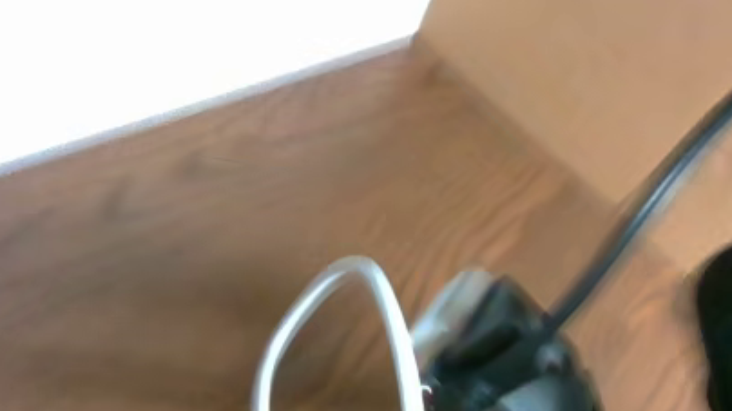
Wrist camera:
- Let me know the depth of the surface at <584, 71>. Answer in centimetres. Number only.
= 77.0
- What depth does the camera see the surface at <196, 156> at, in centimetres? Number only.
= 64.1
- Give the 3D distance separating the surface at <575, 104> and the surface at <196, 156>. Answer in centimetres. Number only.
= 49.6
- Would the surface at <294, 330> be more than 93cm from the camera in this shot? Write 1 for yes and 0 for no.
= 0
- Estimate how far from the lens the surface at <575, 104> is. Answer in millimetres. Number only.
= 795
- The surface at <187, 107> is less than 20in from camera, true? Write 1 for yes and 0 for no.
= 0
